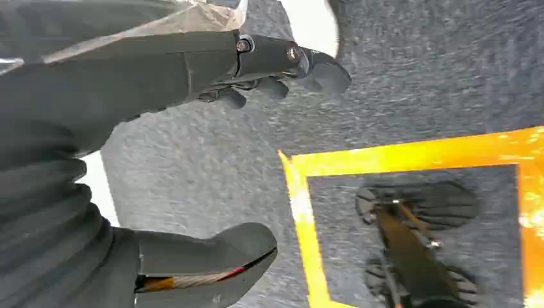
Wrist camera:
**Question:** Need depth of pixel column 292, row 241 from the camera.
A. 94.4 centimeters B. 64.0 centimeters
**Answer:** A.

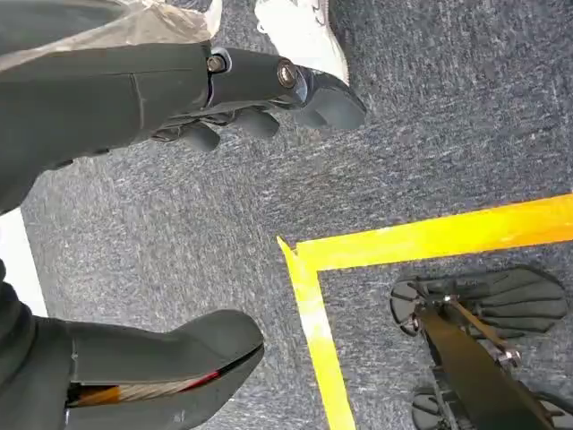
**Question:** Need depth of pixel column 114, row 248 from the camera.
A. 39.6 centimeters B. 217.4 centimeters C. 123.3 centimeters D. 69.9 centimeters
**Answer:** C.

